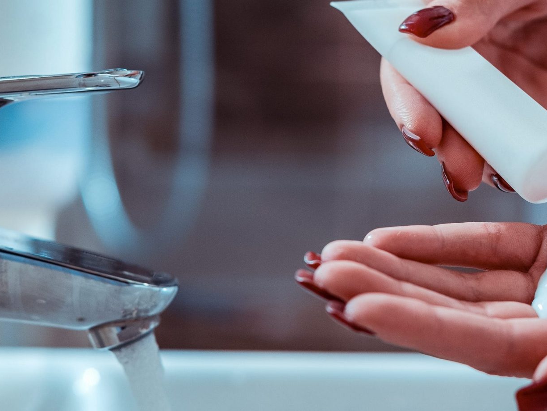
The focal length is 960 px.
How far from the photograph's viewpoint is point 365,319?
0.26 meters

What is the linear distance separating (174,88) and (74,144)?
68 cm

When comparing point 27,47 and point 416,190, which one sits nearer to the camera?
point 27,47

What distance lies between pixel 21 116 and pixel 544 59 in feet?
1.06

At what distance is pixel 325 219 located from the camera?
1.40m

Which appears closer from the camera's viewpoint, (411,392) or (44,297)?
(44,297)

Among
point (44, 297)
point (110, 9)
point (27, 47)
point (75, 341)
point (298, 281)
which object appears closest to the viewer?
point (298, 281)

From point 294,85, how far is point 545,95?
897 millimetres

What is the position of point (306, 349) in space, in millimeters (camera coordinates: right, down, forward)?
(48, 210, 1386)

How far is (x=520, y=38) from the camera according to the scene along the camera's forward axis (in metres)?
0.50

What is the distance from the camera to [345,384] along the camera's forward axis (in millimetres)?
560

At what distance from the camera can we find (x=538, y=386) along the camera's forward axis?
255mm

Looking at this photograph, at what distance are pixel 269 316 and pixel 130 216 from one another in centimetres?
25

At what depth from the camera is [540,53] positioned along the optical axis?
0.51 meters

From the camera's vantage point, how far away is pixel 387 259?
0.32 metres

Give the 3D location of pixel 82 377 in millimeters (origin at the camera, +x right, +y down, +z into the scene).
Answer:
(-111, 99, 545)

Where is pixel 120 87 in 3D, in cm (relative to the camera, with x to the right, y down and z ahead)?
(-5, -4, 31)

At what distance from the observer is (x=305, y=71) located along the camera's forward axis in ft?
4.51

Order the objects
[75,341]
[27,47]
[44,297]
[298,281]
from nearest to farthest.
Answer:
[298,281], [44,297], [27,47], [75,341]

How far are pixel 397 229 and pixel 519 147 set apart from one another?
0.05 m

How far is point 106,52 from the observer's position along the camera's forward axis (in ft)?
4.40

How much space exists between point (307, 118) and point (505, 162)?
1.05 metres

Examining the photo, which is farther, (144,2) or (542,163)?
(144,2)
